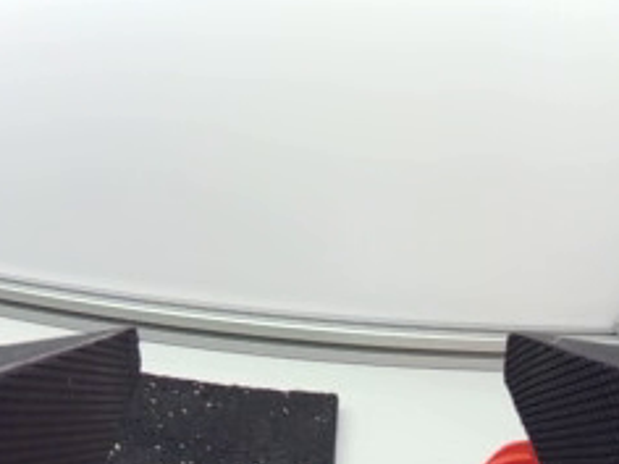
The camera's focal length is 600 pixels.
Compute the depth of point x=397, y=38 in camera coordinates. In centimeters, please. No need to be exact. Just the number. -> 56
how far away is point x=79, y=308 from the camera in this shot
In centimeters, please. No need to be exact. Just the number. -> 63
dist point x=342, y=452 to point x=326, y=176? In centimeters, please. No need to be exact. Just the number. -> 28
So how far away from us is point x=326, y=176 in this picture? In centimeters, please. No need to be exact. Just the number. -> 61
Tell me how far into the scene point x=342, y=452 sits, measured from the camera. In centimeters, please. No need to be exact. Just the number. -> 48
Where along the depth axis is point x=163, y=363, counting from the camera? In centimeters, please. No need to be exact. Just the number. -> 59
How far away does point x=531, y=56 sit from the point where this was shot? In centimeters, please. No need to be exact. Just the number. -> 55
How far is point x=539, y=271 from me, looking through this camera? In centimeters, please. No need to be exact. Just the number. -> 62
